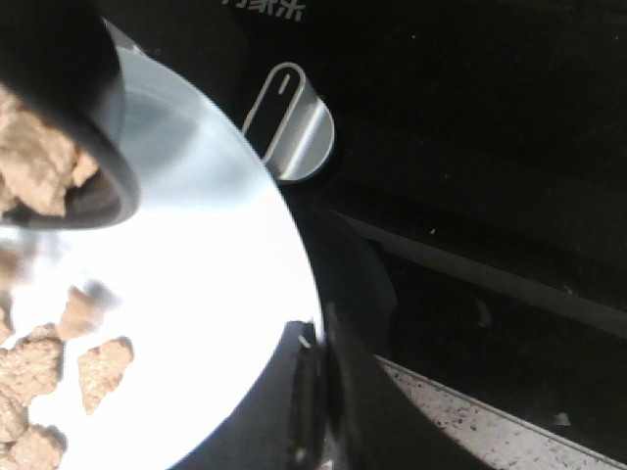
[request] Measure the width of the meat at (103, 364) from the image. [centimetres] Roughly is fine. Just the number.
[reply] 2
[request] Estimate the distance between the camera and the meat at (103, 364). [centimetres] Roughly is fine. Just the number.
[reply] 16
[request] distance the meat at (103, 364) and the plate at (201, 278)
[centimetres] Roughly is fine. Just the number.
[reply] 5
